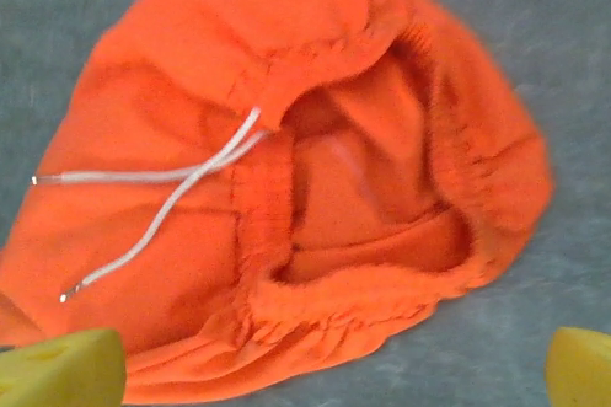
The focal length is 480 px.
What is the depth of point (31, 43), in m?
0.470
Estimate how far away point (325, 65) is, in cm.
32.0
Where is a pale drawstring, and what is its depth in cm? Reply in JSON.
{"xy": [235, 149], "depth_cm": 31.7}
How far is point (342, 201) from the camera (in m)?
0.314
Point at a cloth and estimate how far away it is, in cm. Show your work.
Location: (387, 186)
Endpoints: (71, 98), (424, 318)
Size in pixels = √((424 - 71)² + (318 - 98)²) = 416 px
Real size ≈ 29.1 cm
Depth = focal length × real size / size in pixels = 480 × 29.1 / 416 = 33.6 cm
